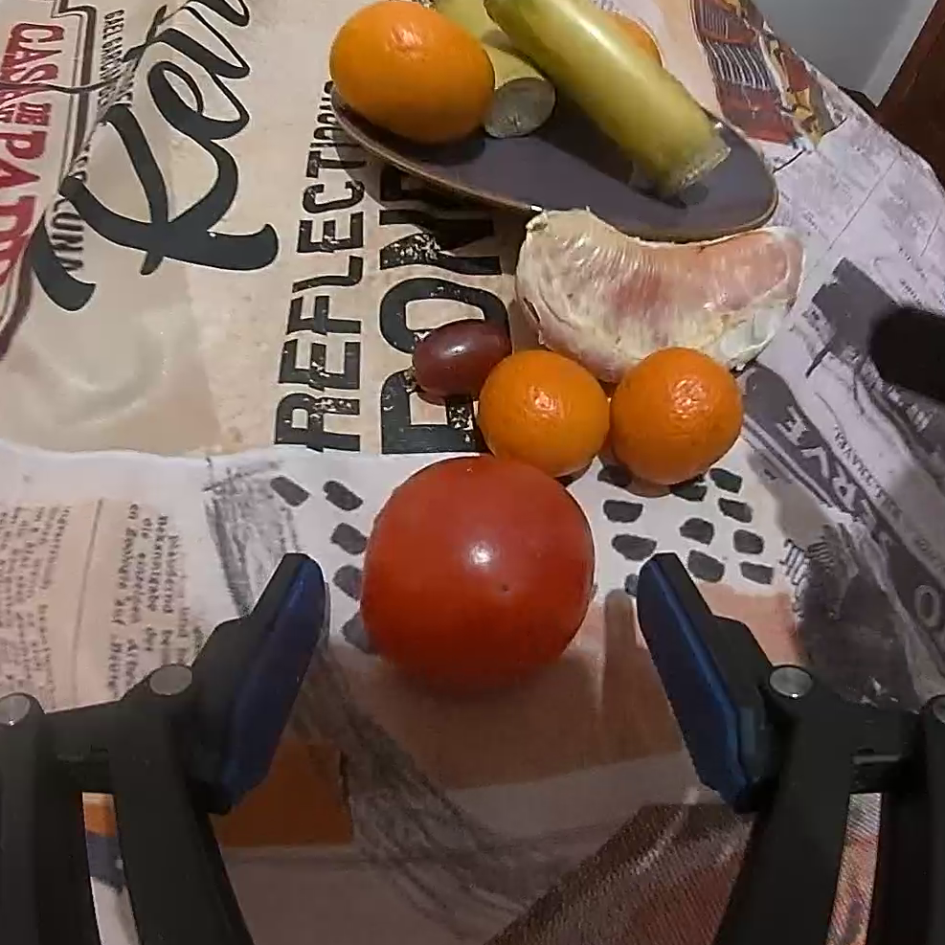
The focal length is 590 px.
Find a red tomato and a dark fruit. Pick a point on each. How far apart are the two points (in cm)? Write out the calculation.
Red tomato: at (480, 557), depth ≈ 10.1 cm
Dark fruit: at (453, 359), depth ≈ 15.4 cm
Gap in the image plane ≈ 4.0 cm
Depth gap = 15.4 − 10.1 = 5.3 cm
Straight-line distance = √(gap in the image plane² + depth gap²) = √(4.0² + 5.3²) = 6.6 cm
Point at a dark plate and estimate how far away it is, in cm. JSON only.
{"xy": [565, 164], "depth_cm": 22.6}
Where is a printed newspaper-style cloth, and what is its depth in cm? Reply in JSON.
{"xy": [107, 225], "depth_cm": 17.0}
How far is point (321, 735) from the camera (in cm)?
10.9
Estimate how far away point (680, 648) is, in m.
0.088
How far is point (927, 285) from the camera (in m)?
0.240
